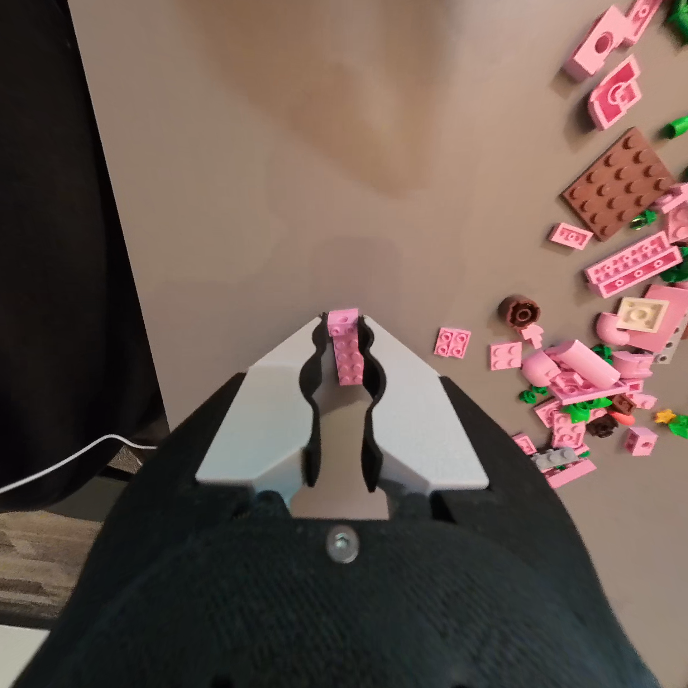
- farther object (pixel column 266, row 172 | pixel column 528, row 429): pixel column 528, row 429
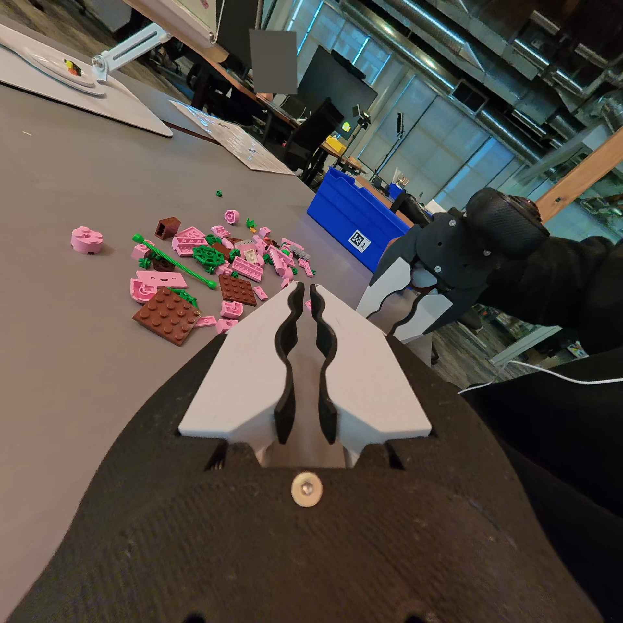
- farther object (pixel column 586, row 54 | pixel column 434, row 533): pixel column 586, row 54
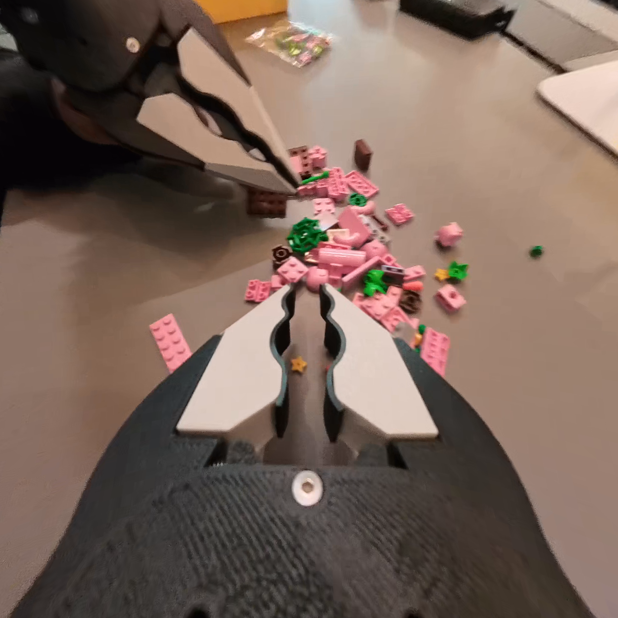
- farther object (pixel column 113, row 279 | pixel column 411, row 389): pixel column 113, row 279
